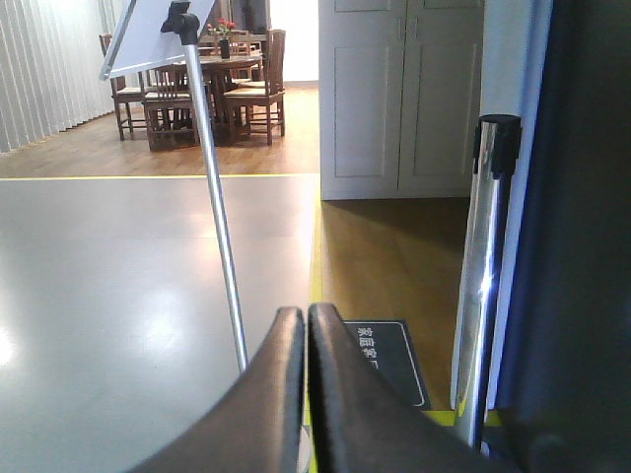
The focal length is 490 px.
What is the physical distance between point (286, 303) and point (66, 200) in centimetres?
192.0

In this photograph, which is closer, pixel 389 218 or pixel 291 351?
pixel 291 351

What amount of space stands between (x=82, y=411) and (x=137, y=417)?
16.8cm

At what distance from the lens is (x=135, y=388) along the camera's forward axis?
146.0 centimetres

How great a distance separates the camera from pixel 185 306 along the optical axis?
1894mm

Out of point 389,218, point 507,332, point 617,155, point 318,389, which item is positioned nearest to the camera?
point 318,389

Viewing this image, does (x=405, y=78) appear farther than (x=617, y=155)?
Yes

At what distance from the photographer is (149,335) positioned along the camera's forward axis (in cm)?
169.1

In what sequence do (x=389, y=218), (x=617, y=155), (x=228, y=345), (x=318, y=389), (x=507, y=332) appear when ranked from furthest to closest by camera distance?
1. (x=389, y=218)
2. (x=228, y=345)
3. (x=507, y=332)
4. (x=617, y=155)
5. (x=318, y=389)

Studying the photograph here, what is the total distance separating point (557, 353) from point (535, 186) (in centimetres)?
33.8

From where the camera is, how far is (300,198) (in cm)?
293.0

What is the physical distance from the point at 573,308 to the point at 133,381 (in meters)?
1.21

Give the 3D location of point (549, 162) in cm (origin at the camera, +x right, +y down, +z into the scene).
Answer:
(48.8, -10.7, 95.9)

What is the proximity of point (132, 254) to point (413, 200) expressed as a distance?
1603 millimetres

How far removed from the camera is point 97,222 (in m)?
2.69

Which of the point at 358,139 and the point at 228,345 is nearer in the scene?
the point at 228,345

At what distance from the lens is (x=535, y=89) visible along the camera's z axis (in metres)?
0.92

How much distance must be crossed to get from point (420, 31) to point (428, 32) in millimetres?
44

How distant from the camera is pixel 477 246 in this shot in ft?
3.05

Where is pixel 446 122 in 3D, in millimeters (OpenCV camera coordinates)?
(856, -553, 2869)

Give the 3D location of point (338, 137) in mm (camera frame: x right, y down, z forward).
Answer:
(231, -481, 2955)

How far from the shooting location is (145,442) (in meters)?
1.29

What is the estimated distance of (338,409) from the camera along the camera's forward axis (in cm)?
7.3
